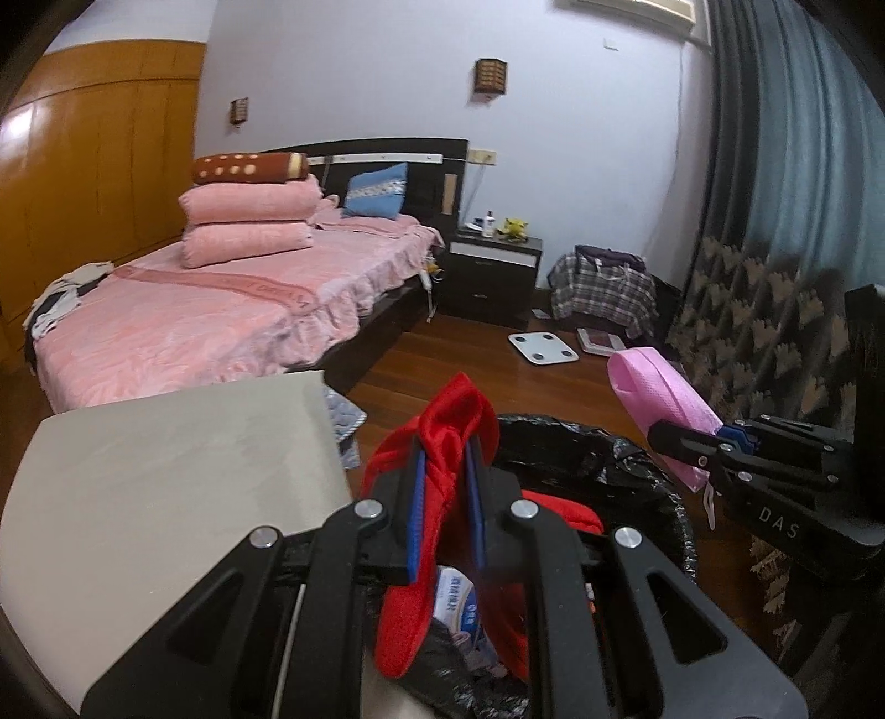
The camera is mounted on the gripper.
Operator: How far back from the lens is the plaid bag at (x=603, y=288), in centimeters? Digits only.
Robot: 168.4
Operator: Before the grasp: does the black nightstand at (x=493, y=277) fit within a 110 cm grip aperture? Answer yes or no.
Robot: yes
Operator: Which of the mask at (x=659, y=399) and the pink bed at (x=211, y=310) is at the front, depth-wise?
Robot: mask
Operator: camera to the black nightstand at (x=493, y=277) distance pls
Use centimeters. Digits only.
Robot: 174.3
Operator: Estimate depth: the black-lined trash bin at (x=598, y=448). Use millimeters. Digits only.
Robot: 363
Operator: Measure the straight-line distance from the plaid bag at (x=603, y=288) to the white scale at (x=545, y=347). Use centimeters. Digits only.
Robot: 48.4
